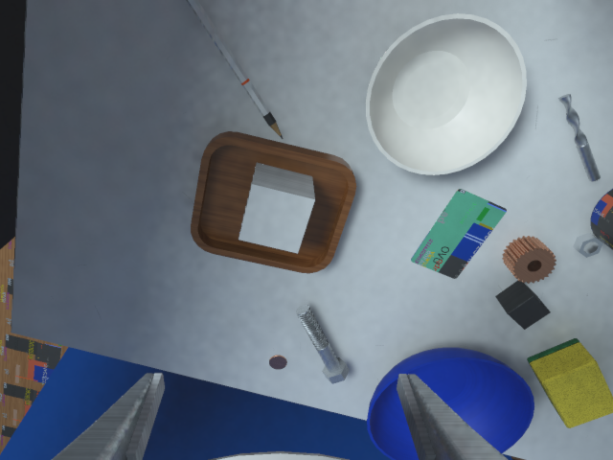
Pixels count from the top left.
In this image, the depth of the bolt at (317, 335) is roughly 47.1cm.
In this image, the depth of the bowl at (445, 94) is roughly 37.5cm.
In this image, the depth of the card at (458, 234) is roughly 44.0cm.
